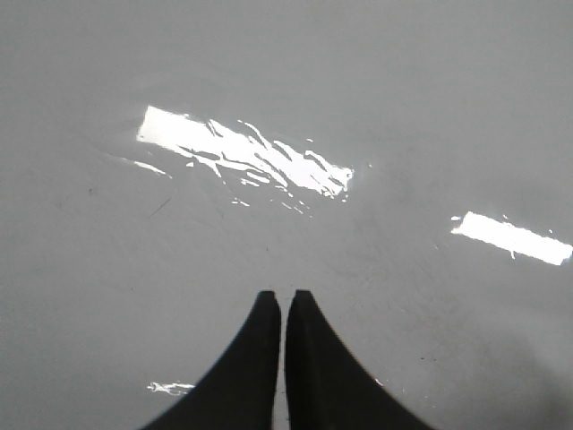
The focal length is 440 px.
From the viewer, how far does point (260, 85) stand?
307mm

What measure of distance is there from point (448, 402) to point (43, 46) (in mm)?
352

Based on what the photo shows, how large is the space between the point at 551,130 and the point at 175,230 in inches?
16.65

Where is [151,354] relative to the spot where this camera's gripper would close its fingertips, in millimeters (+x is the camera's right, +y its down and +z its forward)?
(-71, 49, 117)

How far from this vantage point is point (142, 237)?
0.801 feet

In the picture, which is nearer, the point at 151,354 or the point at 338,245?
the point at 151,354

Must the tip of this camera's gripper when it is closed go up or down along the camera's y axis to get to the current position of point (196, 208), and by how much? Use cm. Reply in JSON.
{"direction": "up", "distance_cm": 2.6}

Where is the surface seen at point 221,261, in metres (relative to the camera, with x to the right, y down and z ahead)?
(-0.039, 0.038, 0.264)

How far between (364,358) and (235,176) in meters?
0.150

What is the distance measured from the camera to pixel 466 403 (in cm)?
33.5

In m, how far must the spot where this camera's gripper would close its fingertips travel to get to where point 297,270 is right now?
0.172

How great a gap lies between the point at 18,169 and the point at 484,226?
35.2 centimetres

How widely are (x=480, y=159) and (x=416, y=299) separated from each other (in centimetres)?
15.6

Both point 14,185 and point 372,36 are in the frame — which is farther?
point 372,36

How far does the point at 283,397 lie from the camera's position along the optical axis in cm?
10.3

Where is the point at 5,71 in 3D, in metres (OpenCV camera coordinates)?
(-0.145, -0.065, 0.230)

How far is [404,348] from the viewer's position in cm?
31.7

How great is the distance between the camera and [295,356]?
0.089 metres

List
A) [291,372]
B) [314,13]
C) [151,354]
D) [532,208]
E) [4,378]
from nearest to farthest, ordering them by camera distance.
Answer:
[291,372], [4,378], [151,354], [314,13], [532,208]

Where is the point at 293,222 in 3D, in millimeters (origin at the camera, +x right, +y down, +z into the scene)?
(4, 17, 294)

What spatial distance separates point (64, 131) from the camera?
0.237 meters

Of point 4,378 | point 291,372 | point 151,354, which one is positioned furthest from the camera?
point 151,354

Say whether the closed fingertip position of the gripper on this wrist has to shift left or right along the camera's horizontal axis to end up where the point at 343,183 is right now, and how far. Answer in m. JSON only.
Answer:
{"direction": "right", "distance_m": 0.041}

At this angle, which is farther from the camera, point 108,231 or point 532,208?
point 532,208

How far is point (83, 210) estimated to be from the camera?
0.233 m

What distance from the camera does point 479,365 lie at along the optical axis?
0.350 metres

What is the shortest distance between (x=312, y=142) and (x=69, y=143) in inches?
6.14
